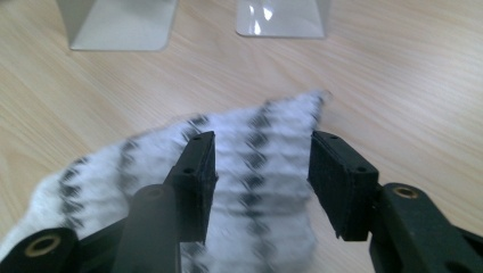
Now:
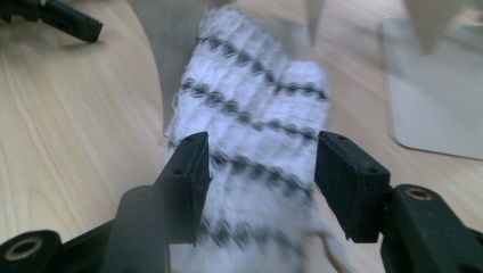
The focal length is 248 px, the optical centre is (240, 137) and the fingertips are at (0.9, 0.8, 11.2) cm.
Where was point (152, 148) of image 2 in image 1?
[61, 58]
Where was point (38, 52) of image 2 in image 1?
out of view
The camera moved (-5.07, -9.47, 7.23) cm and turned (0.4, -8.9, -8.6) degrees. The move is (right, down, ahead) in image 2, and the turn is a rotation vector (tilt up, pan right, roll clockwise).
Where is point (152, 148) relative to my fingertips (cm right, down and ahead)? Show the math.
Match in image 1: (61, 58)
Lens distortion: small
Without the rotation = (61, 58) rotated by (-0.4, 8.9, 8.6) degrees = (126, 46)
Disparity in y = 46 - 148 = -102 px
Pixels from centre = 46 - 137 = -91 px
Depth = (focal length * move down - pixels from centre * move ahead) / disparity = (248 * (-9.47) - (-91) * 7.23) / (-102) = (-2348.56 - (-657.93)) / (-102) = -1690.63 / (-102) = 16.6 cm
Right of the camera = (x - centre x) * depth / focal length = (152 - 240) * 16.6 / 248 = -5.9 cm
Down from the camera = (y - centre y) * depth / focal length = (148 - 137) * 16.6 / 248 = 0.7 cm
Offset = (right, down, depth) - fingertips = (-5.9, 0.7, 16.6) - (0.9, 0.8, 11.2) = (-6.8, -0.1, 5.4) cm
Between the fingers? no
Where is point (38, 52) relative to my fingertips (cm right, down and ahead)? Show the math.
Match in image 1: out of view, so can't triangulate
Depth by eye ~ 22.0 cm
Right of the camera ~ -18.1 cm
Down from the camera ~ -7.6 cm
Offset = (right, down, depth) - fingertips = (-18.1, -7.6, 22.0) - (0.9, 0.8, 11.2) = (-19.0, -8.4, 10.8) cm
Between the fingers? no
